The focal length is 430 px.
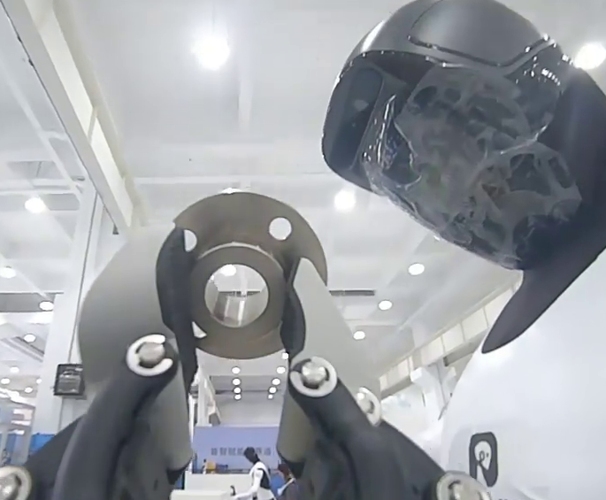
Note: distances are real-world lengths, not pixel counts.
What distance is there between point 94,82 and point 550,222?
7.978 m

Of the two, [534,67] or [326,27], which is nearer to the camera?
[534,67]

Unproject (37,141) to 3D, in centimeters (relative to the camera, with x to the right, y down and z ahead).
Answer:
(-518.6, -218.1, 765.8)

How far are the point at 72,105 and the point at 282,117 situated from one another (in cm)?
375.0

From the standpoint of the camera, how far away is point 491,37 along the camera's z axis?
34.7 centimetres

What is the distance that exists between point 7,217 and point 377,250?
8587 millimetres

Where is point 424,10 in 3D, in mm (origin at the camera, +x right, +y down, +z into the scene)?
(97, -193, 365)

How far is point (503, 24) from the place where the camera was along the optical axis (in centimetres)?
36.0

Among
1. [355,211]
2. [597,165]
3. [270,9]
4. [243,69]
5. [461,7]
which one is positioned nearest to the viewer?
[597,165]

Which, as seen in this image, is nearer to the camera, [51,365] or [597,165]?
[597,165]

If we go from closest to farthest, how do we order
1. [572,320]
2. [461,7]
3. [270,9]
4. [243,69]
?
[572,320], [461,7], [270,9], [243,69]

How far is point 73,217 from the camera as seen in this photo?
28.239 ft

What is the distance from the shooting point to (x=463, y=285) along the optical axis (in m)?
11.396

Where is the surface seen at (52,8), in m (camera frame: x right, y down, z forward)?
(-3.496, -3.446, 5.528)

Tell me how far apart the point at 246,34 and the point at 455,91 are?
287.61 inches

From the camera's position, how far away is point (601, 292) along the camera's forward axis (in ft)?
0.858

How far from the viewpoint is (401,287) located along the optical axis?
11486mm

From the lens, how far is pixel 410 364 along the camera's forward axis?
11.484 meters

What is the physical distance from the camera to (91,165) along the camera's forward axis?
723.4cm

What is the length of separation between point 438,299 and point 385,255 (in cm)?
215.2

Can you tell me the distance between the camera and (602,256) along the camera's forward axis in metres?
0.279

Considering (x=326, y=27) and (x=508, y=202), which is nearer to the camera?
(x=508, y=202)

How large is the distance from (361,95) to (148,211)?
379.29 inches
